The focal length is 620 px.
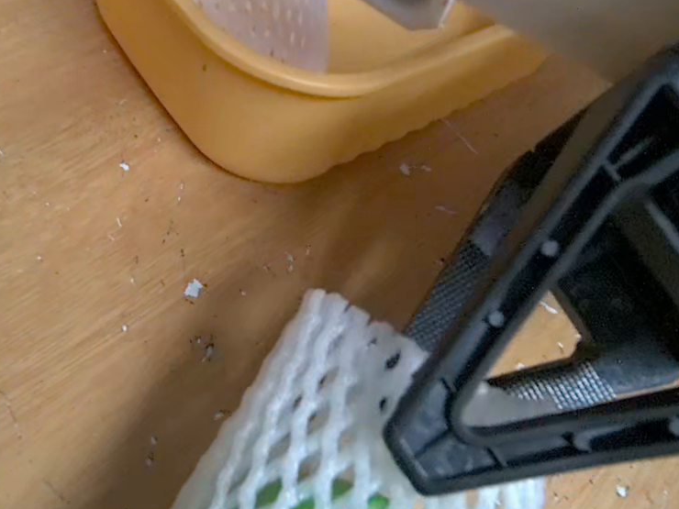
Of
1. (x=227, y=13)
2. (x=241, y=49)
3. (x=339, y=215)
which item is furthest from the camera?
(x=339, y=215)

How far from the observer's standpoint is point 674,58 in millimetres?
122

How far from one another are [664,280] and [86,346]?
157mm

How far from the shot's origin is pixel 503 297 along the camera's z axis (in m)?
0.128

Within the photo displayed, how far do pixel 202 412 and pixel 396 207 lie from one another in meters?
0.123

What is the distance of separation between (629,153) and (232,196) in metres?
0.153

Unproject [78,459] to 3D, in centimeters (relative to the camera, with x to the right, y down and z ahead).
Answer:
(-7.8, 5.8, 17.2)

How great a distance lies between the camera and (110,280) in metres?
0.205

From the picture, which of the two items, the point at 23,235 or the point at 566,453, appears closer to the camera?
the point at 566,453

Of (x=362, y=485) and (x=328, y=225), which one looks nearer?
(x=362, y=485)

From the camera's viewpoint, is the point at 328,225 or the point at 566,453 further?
the point at 328,225

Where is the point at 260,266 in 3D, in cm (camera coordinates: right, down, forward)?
(-3.1, 0.5, 23.2)

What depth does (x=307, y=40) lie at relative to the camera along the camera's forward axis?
250 millimetres

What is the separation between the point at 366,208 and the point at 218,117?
0.077m

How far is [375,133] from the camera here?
0.256 metres

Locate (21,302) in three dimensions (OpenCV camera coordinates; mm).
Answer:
(-105, 15, 189)

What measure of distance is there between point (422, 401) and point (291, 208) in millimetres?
143

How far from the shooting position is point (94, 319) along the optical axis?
196mm

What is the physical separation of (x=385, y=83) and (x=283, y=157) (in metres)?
0.045

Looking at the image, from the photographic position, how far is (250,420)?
14.4 cm

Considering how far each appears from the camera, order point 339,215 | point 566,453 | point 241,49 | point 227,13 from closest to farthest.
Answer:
point 566,453
point 241,49
point 227,13
point 339,215

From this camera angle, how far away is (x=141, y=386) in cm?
19.1

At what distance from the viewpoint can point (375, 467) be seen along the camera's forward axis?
0.437 feet
